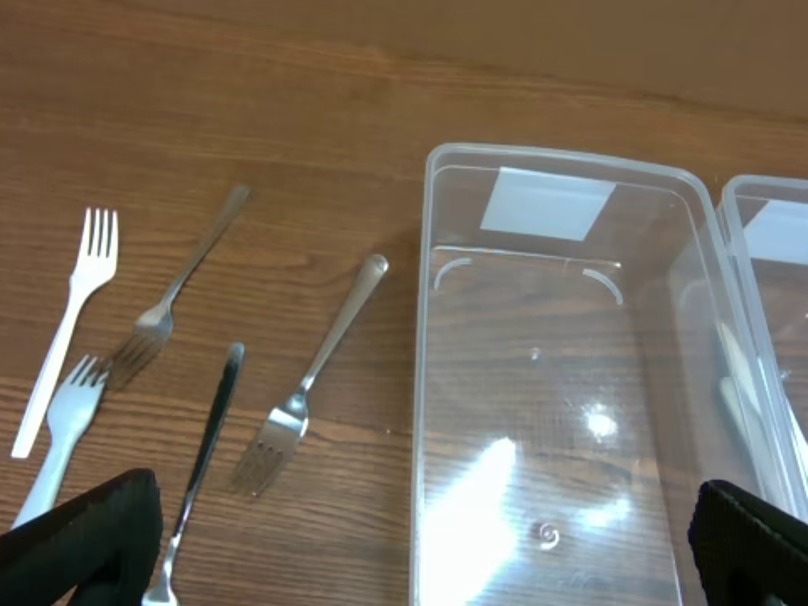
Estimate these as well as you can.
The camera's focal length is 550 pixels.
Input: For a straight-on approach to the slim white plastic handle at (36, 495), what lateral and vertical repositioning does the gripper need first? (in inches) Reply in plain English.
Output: The lateral and vertical move bringing the gripper in line with the slim white plastic handle at (36, 495) is 8.7 inches to the left and 6.3 inches down.
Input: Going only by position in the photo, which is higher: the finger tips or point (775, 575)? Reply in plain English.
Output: In the photo, the finger tips appear higher than point (775, 575).
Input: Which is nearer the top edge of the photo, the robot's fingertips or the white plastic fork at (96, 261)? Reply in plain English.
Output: The white plastic fork at (96, 261) is closer to the top edge than the robot's fingertips.
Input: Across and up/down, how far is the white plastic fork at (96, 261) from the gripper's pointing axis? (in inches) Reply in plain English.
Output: The in-plane displacement from the gripper axis to the white plastic fork at (96, 261) amounts to 9.2 inches to the left and 2.7 inches down.
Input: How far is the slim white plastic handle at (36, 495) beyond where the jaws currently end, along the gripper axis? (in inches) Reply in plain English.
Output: The forward distance from the fingertips along the gripper's axis to the slim white plastic handle at (36, 495) is 6.1 inches.
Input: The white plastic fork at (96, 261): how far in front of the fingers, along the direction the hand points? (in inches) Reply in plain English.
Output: To be level with the white plastic fork at (96, 261), the gripper must still advance 11.2 inches.
